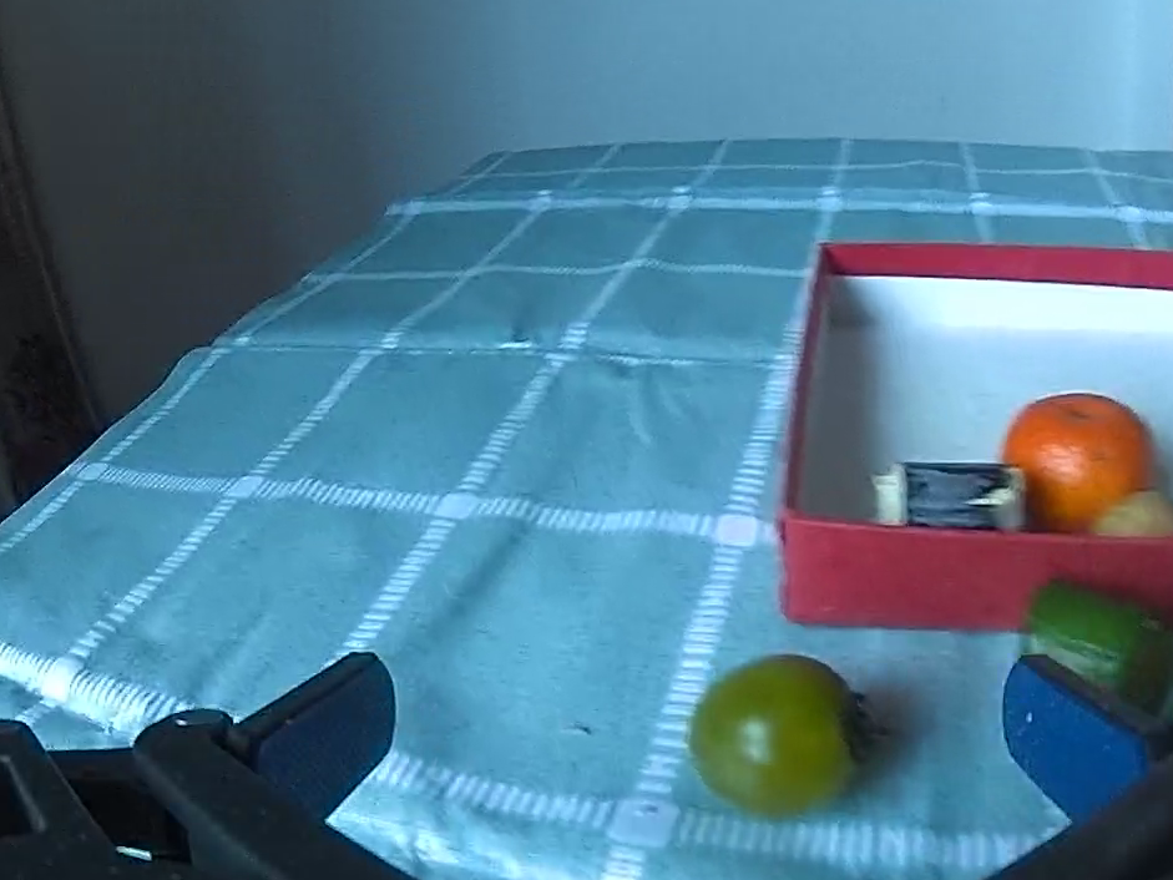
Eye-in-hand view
Suppose the large orange at pixel <1077, 448> gets bumped rightward in the photo. Does that move it toward the centre?
no
If the gripper were lined up over the large orange at pixel <1077, 448> but meant to reach the green tomato at pixel <779, 728>, which way should it shift in the image, right or left?
left
Would shoving the green tomato at pixel <779, 728> rightward bring it closer to the middle of the picture?
no
